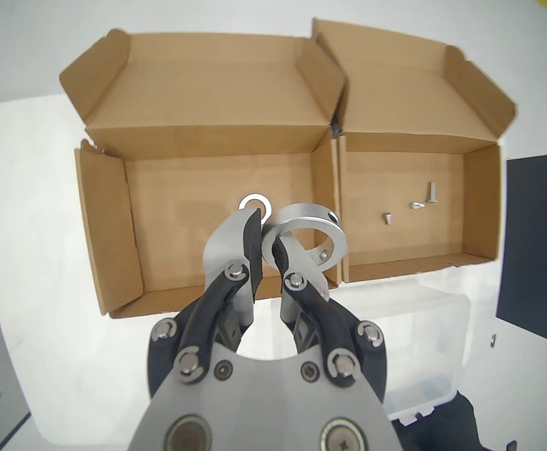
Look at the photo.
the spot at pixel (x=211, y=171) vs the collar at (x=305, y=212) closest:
the collar at (x=305, y=212)
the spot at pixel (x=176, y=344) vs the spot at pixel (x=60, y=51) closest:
the spot at pixel (x=176, y=344)
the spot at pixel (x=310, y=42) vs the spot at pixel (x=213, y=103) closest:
the spot at pixel (x=213, y=103)
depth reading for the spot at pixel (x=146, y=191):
30.2 centimeters
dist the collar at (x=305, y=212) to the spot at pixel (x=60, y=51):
55.4 centimeters
